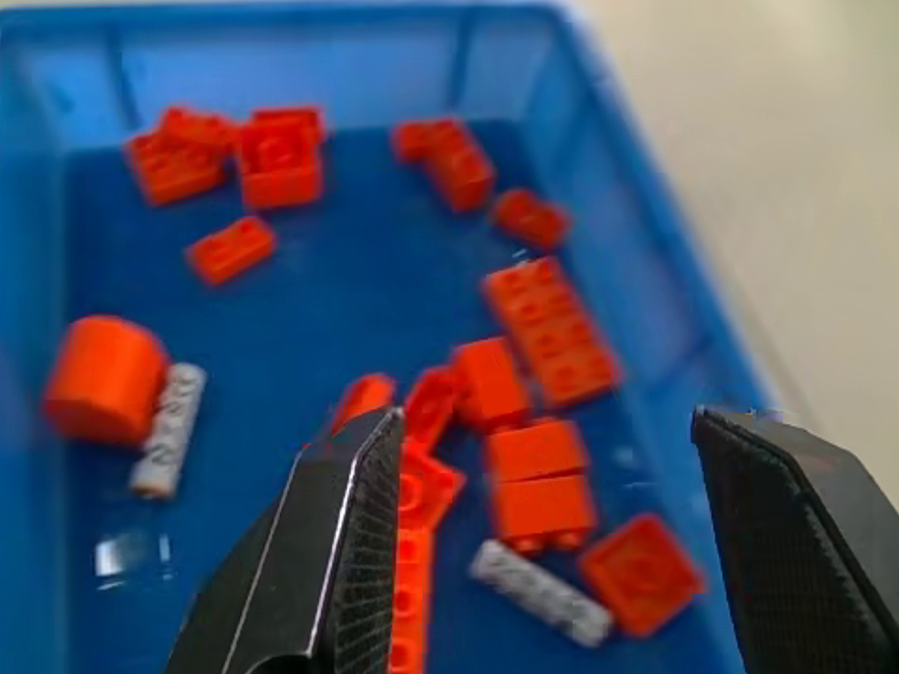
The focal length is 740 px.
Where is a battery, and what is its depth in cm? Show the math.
Pixel: (541, 592)
Edges: (475, 552), (607, 635)
Apparent size = sqrt((607 - 475)^2 + (635 - 552)^2) = 156 px
Actual size ≈ 4.9 cm
Depth = focal length * actual size / apparent size = 740 * 4.9 / 156 = 23.2 cm
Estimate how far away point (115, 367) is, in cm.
23.5
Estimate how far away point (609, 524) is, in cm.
25.9
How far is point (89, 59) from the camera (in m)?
0.280
